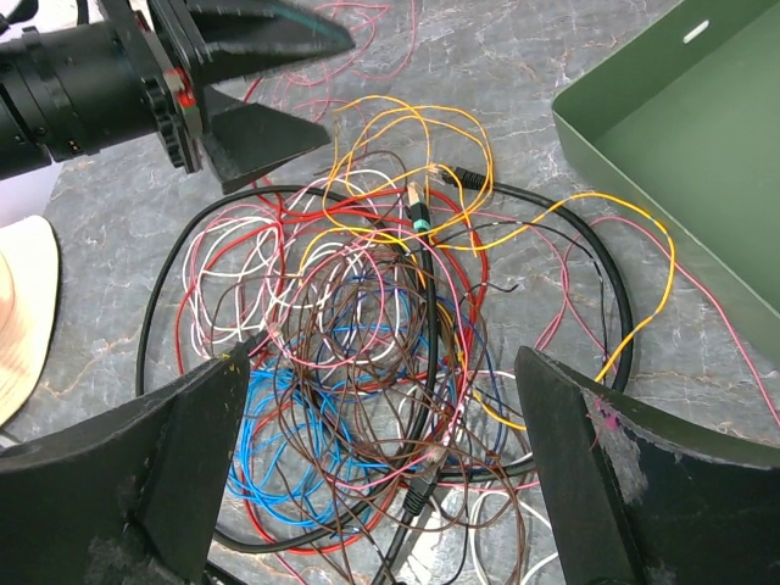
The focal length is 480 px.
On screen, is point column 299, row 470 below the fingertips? Yes
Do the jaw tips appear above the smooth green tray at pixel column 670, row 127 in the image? No
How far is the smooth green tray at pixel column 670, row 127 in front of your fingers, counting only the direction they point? 186 millimetres
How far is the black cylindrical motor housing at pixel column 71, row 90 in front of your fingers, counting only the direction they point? 136 millimetres
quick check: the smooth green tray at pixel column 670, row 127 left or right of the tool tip Right
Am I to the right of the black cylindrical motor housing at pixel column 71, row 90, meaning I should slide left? Yes
